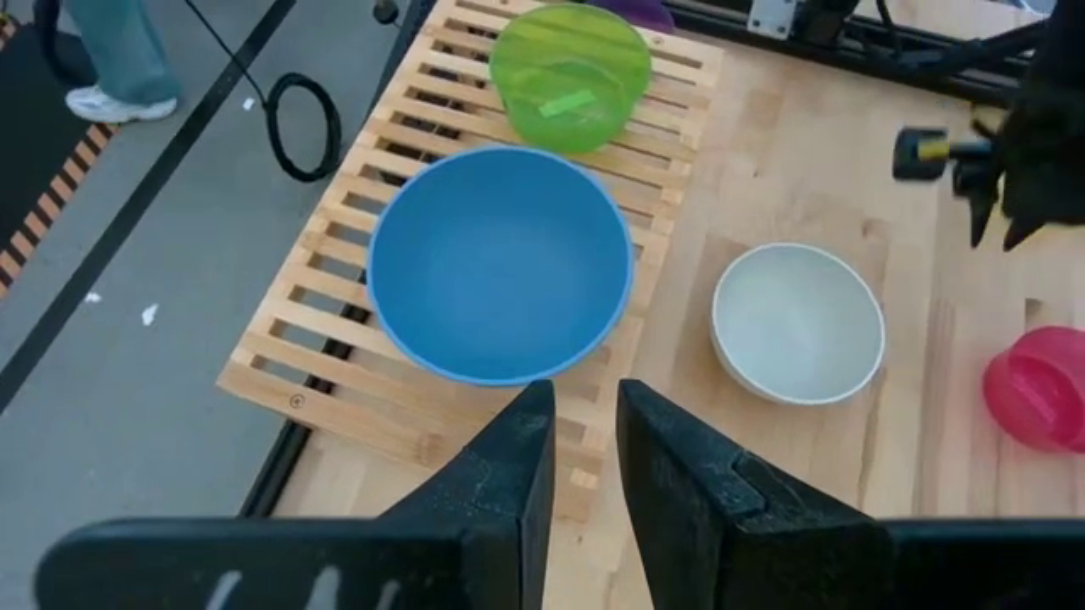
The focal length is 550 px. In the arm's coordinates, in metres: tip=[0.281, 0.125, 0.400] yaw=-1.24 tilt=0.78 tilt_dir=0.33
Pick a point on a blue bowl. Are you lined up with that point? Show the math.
Blue bowl: at (499, 280)
Where the gripper would land, going straight down: (563, 527)
Offset right in the image ≈ -0.043 m
Offset up in the image ≈ 0.137 m
Image right, in the arm's axes = (cos(yaw), sin(yaw)) = (cos(-1.24), sin(-1.24)) = (0.325, -0.946)
Image up, in the arm's axes = (-sin(yaw), cos(yaw)) = (0.946, 0.325)
Move = offset right × image right + offset up × image up = -0.043 × (0.325, -0.946) + 0.137 × (0.946, 0.325) = (0.116, 0.085) m
New position = tip + move = (0.281, 0.125) + (0.116, 0.085) = (0.397, 0.210) m
Distance to move = √(0.116² + 0.085²) = 0.144 m
Lined up (within 0.02 m)? 0.144 ≥ 0.02, so no
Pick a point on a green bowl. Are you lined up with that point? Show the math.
Green bowl: at (570, 60)
Where the gripper would land, going straight down: (563, 527)
Offset right in the image ≈ 0.008 m
Offset up in the image ≈ 0.342 m
Image right, in the arm's axes = (cos(yaw), sin(yaw)) = (cos(-1.24), sin(-1.24)) = (0.325, -0.946)
Image up, in the arm's axes = (-sin(yaw), cos(yaw)) = (0.946, 0.325)
Move = offset right × image right + offset up × image up = 0.008 × (0.325, -0.946) + 0.342 × (0.946, 0.325) = (0.326, 0.104) m
New position = tip + move = (0.281, 0.125) + (0.326, 0.104) = (0.607, 0.229) m
Distance to move = √(0.326² + 0.104²) = 0.342 m
Lined up (within 0.02 m)? 0.342 ≥ 0.02, so no
